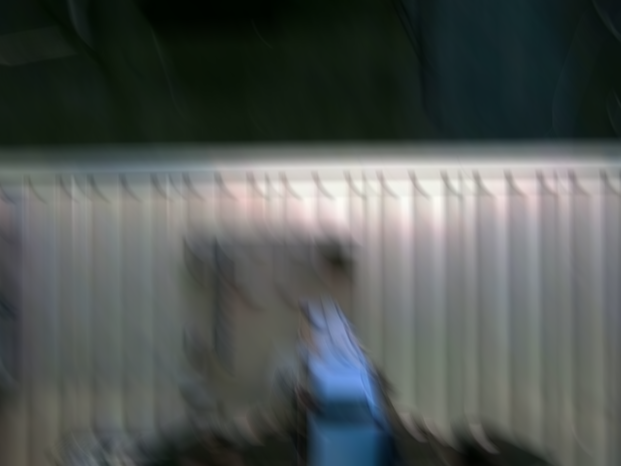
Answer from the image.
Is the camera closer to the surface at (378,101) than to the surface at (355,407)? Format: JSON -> {"result": false}
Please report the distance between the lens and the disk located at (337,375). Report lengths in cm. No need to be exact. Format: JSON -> {"result_cm": 13}
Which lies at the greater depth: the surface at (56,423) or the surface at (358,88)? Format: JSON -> {"result": "surface at (358,88)"}
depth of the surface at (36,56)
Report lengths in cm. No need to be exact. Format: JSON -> {"result_cm": 130}
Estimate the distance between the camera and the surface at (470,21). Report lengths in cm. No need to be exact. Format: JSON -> {"result_cm": 130}
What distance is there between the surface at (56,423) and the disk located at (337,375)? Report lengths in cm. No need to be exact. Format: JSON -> {"result_cm": 50}
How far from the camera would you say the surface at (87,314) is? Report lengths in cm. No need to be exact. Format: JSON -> {"result_cm": 47}
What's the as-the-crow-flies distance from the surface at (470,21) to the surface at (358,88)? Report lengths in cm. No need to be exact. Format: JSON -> {"result_cm": 45}
